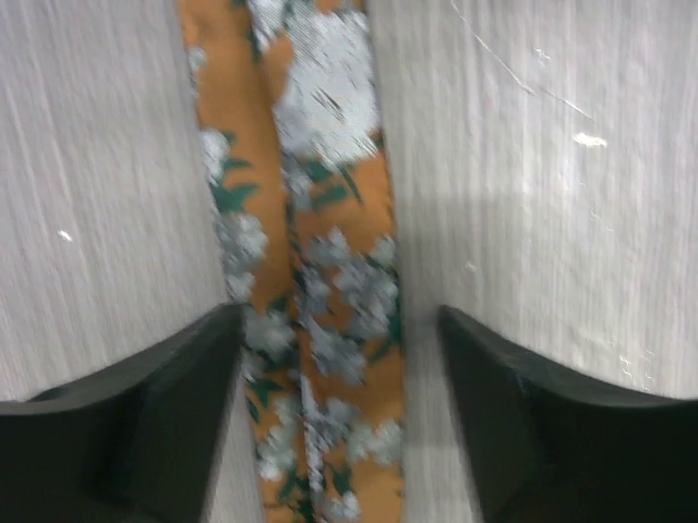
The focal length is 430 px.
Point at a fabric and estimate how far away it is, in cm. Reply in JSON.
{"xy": [281, 70], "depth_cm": 12.2}
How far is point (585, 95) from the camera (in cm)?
12.9
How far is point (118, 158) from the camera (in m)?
0.155
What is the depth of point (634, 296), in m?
0.140
